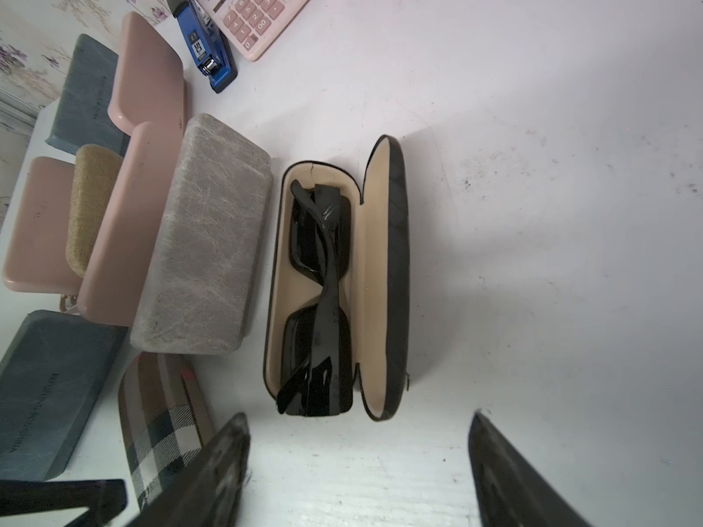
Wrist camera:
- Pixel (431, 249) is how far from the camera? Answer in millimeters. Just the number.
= 206
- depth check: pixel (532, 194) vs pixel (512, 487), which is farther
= pixel (532, 194)
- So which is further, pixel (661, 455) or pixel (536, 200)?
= pixel (536, 200)
